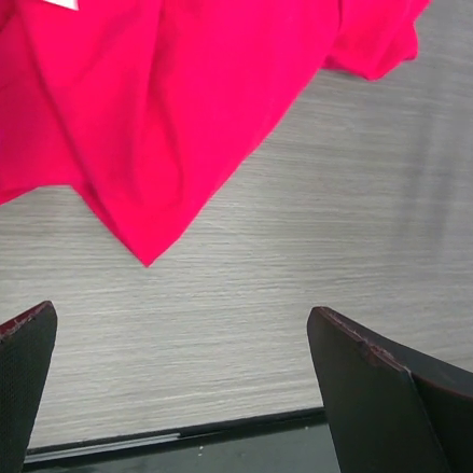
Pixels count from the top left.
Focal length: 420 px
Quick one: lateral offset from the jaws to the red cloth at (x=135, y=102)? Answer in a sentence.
For the fingers to line up with the red cloth at (x=135, y=102), the hand should shift 2.9 centimetres left.
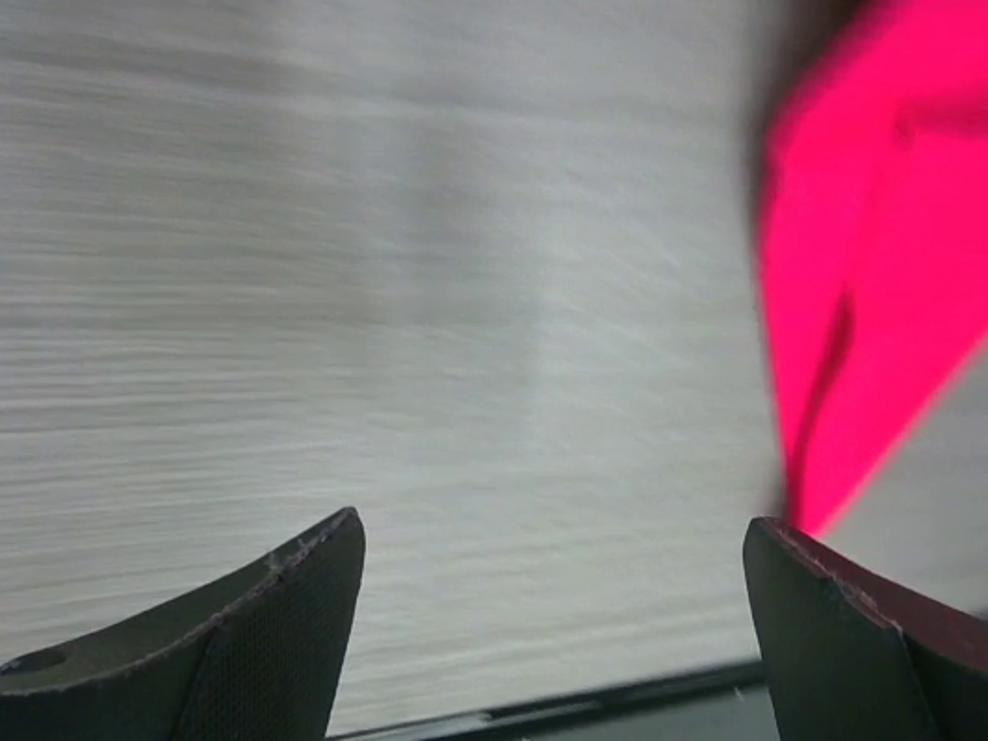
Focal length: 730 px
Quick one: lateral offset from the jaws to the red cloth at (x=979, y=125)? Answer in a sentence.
For the fingers to line up with the red cloth at (x=979, y=125), the hand should shift 15.3 centimetres right.
